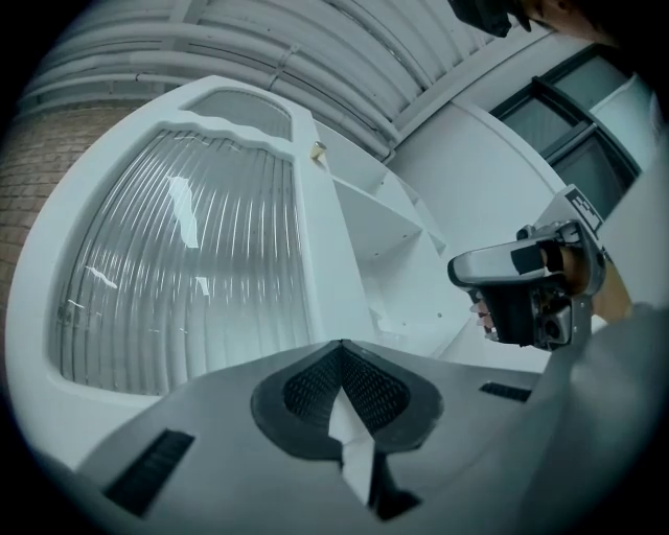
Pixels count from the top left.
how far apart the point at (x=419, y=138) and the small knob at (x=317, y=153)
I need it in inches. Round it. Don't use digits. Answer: fifty-six inches
